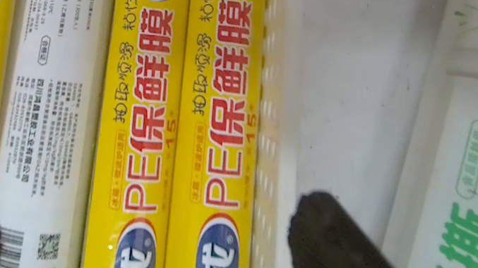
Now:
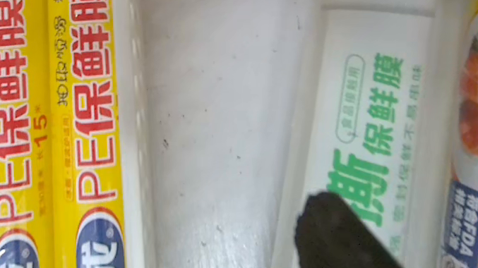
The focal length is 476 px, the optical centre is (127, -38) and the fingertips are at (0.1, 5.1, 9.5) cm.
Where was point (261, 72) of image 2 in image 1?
[369, 122]
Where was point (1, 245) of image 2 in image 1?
[127, 231]
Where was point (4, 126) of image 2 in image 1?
[144, 122]
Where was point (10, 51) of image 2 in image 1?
[157, 56]
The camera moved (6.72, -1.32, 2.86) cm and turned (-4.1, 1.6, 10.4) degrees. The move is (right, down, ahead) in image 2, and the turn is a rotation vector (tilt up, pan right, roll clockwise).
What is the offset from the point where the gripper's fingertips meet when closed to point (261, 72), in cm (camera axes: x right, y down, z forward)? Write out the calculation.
Match in image 1: (369, 122)
Lens distortion: small
Corrected for the turn = (369, 122) rotated by (4.1, -1.6, -10.4) degrees = (369, 40)
Shift in x = 369 - 261 = 108 px
Pixels from centre = 369 - 127 = 242 px
Depth = (focal length * move right - pixels from centre * move ahead) / shift = (476 * 6.72 - 242 * 2.86) / 108 = (3198.72 - 692.12) / 108 = 2506.6 / 108 = 23.2 cm
Right of the camera ~ 6.5 cm
Down from the camera ~ 5.0 cm
Offset = (right, down, depth) - fingertips = (6.5, 5.0, 23.2) - (0.1, 5.1, 9.5) = (6.4, -0.1, 13.7) cm
Would the fingertips close on that exact spot? no
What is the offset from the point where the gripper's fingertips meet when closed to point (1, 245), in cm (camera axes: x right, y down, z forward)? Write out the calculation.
Match in image 1: (127, 231)
Lens distortion: small
Corrected for the turn = (127, 231) rotated by (4.1, -1.6, -10.4) degrees = (158, 185)
Shift in x = 158 - 1 = 157 px
Pixels from centre = 158 - 127 = 31 px
Depth = (focal length * move right - pixels from centre * move ahead) / shift = (476 * 6.72 - 31 * 2.86) / 157 = (3198.72 - 88.66) / 157 = 3110.06 / 157 = 19.8 cm
Right of the camera ~ -5.3 cm
Down from the camera ~ 11.0 cm
Offset = (right, down, depth) - fingertips = (-5.3, 11.0, 19.8) - (0.1, 5.1, 9.5) = (-5.4, 5.9, 10.3) cm
Would the fingertips close on that exact spot? no
